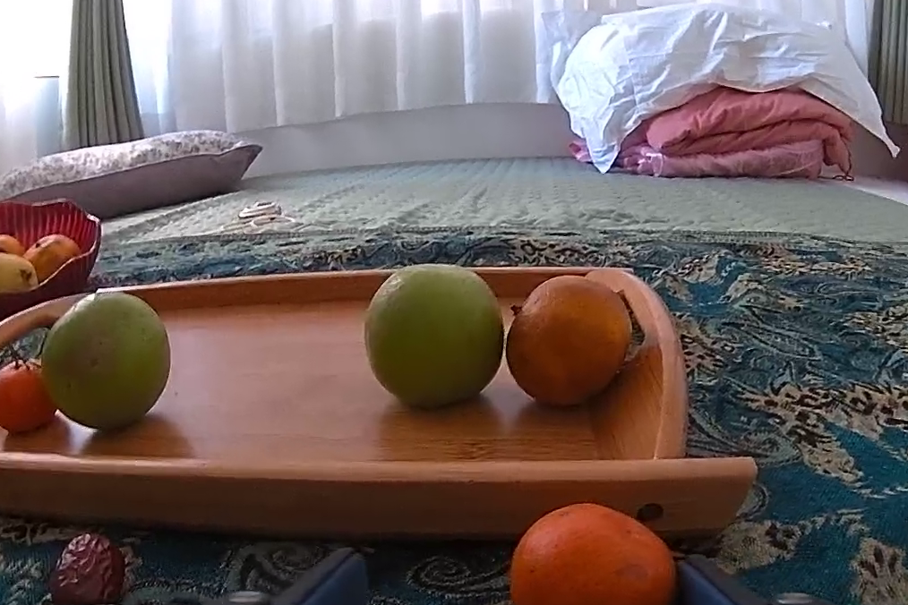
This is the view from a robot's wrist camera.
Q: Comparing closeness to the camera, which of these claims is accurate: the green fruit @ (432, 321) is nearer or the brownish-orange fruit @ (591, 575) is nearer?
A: the brownish-orange fruit is nearer
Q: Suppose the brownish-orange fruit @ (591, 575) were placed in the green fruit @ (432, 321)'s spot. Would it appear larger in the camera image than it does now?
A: no
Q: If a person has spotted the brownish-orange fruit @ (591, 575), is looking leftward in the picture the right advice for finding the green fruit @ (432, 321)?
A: yes
